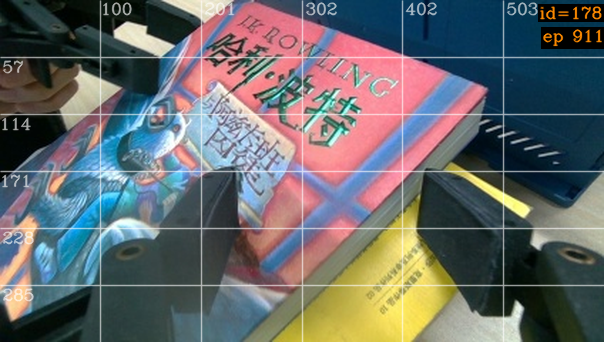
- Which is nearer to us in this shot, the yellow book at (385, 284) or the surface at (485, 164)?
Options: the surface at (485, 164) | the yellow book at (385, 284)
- the yellow book at (385, 284)
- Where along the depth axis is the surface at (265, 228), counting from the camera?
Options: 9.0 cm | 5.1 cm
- 9.0 cm
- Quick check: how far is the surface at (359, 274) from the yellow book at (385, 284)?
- 0.9 cm
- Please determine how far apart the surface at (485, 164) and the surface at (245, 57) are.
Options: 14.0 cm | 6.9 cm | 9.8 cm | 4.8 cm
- 14.0 cm
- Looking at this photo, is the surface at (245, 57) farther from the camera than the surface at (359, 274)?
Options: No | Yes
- Yes
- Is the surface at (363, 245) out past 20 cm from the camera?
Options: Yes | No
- No
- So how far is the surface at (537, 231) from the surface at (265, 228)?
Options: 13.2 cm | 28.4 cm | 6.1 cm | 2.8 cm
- 13.2 cm
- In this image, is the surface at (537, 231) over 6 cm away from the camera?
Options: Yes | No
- Yes
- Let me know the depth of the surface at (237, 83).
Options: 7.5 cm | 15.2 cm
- 15.2 cm
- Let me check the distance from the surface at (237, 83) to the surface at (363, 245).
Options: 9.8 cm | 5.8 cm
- 9.8 cm
